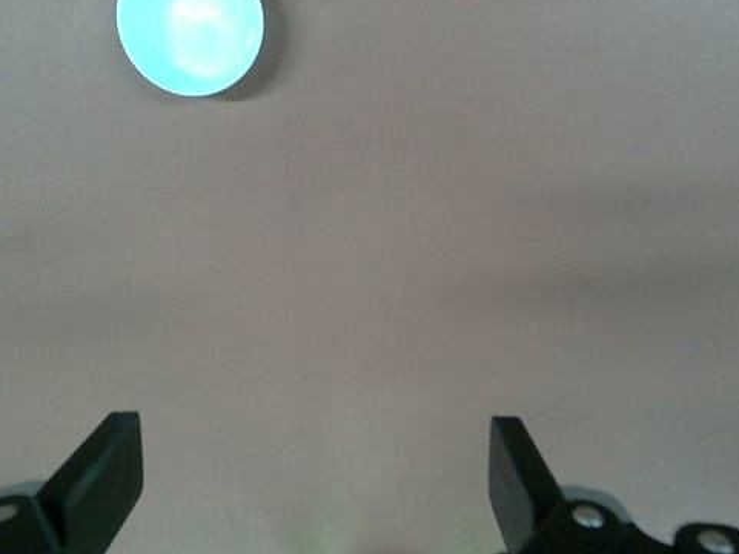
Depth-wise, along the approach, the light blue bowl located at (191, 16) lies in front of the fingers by 38.1 centimeters.
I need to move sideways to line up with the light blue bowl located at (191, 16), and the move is 13.4 centimeters to the left.
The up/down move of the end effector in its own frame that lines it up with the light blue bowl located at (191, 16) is 19.1 centimeters up.
